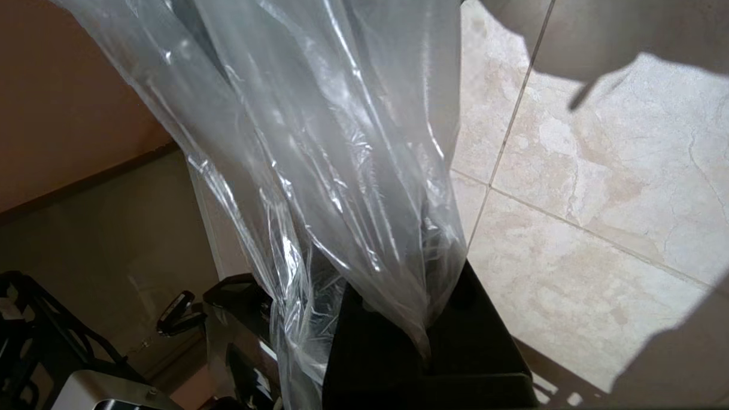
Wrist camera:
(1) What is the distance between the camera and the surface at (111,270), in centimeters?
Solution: 84.3 cm
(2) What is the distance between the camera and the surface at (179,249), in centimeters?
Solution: 99.4 cm
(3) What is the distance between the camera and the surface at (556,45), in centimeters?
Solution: 34.0 cm
